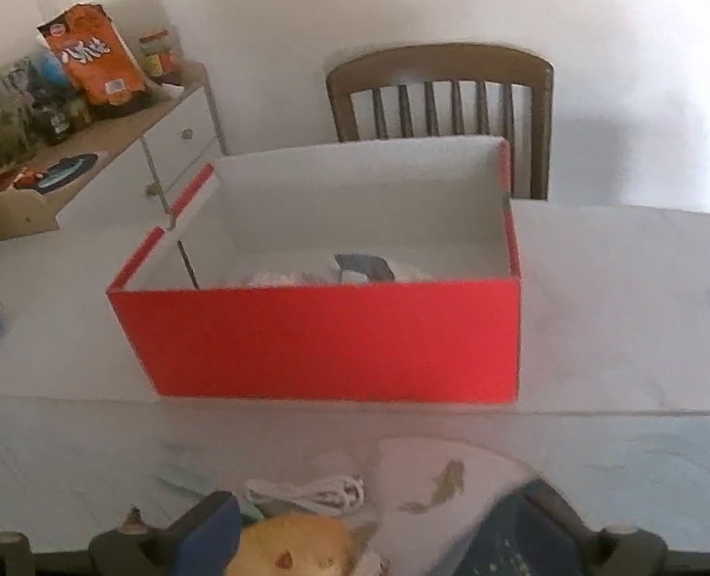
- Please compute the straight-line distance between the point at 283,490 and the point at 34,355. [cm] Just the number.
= 33.7
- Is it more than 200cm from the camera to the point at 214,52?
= No.
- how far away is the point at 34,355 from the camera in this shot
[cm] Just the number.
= 52.2
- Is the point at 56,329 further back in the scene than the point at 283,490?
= Yes.
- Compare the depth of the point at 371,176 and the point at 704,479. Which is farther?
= point at 371,176
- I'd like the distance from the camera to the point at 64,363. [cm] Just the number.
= 50.1
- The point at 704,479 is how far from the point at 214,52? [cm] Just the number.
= 120.6
